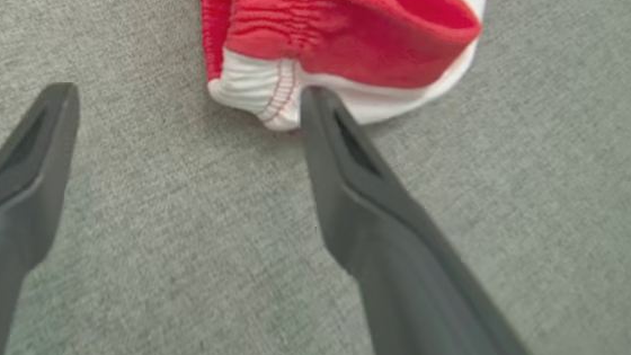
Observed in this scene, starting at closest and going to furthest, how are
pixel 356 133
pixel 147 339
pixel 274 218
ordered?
pixel 356 133
pixel 147 339
pixel 274 218

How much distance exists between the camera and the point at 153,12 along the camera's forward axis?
14.1cm

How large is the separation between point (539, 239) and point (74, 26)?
142mm

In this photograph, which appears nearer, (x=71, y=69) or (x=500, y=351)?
(x=500, y=351)

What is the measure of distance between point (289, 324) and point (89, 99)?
69 millimetres

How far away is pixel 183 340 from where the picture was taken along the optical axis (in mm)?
121

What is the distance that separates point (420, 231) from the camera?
0.082 m

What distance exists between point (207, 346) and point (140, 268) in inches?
0.85

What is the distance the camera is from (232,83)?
11.6 cm

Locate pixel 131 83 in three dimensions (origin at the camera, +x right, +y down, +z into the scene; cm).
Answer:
(-4.5, -2.3, 13.1)

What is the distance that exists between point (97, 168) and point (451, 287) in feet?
0.262

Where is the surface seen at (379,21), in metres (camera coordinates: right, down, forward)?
(0.013, -0.032, 0.115)

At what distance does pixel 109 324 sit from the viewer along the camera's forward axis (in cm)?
11.4

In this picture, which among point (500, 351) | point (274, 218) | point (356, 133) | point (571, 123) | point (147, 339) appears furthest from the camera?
point (571, 123)

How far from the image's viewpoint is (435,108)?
175mm

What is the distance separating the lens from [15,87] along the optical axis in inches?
4.61

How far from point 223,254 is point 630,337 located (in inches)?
4.84

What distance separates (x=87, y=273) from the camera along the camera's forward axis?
0.374 feet

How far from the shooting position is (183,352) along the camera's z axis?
12.0cm

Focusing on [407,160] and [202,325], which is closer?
[202,325]

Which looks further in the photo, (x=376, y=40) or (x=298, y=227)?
(x=298, y=227)

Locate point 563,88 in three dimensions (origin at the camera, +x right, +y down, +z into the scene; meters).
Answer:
(0.081, -0.031, 0.205)
